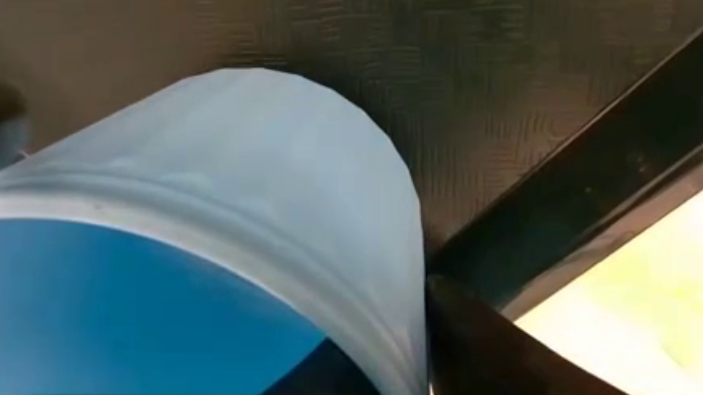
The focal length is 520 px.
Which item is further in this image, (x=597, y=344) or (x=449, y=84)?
(x=597, y=344)

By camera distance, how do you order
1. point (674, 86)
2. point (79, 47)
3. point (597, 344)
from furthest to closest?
1. point (597, 344)
2. point (79, 47)
3. point (674, 86)

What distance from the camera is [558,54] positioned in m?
0.116

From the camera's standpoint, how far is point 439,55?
12.0 centimetres

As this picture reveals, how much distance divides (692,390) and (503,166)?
0.103m

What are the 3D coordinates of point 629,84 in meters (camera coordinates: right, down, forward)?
(0.063, -0.026, 0.116)

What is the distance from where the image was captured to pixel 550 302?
0.151 meters

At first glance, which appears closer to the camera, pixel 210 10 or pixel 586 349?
pixel 210 10

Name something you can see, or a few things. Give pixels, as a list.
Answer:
- light blue plastic cup (174, 270)

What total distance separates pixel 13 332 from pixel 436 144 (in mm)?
100

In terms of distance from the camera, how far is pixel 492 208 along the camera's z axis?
13.6cm

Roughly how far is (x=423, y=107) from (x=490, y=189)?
0.028 metres

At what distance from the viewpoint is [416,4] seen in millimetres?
116

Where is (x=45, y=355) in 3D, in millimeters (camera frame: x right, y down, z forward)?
(-63, 33, 108)

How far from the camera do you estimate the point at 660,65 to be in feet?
0.372

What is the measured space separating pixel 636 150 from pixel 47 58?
14.6 centimetres

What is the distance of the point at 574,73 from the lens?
0.385 ft

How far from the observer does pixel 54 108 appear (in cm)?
14.3
